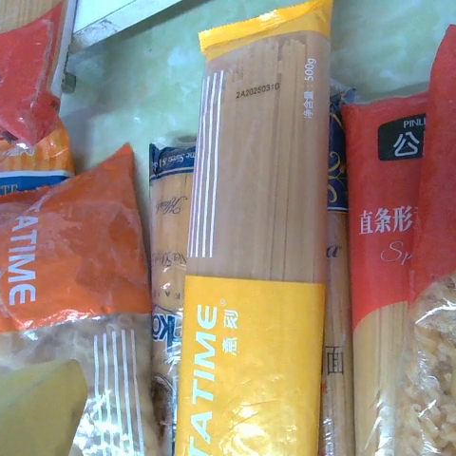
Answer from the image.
Operator: Which way should I jog the tool to line it up with the orange bag at (52,280), left or right? Use a full sentence.
Robot: The orange bag at (52,280) lies to the gripper's left.
Operator: Give the along-axis distance from the fingertip plane to the orange bag at (52,280). Use a full sentence.
Robot: In the pointing direction, the distance still to close between the jaws and the orange bag at (52,280) is 13.5 centimetres.
